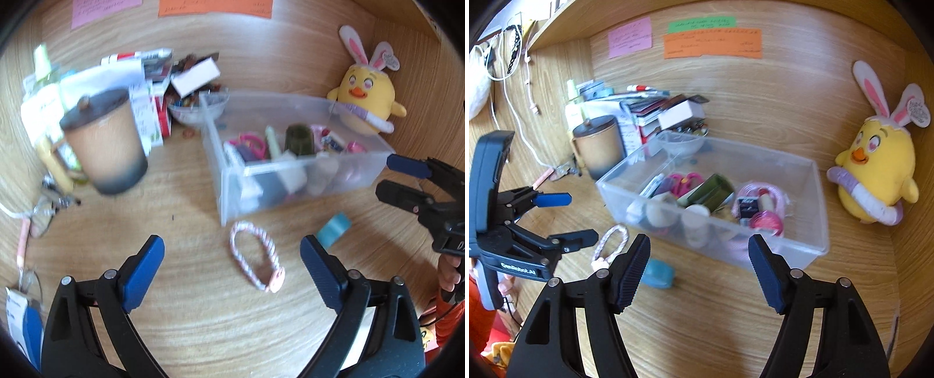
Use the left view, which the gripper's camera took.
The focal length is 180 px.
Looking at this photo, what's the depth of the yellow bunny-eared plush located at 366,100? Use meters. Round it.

About 0.26 m.

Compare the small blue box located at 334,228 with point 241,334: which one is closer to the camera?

Point 241,334.

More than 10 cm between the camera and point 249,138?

Yes.

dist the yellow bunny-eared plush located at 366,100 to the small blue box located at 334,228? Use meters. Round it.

About 0.31 m.

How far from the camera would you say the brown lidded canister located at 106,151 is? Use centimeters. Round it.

About 15 cm.

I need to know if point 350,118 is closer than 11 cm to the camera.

No.

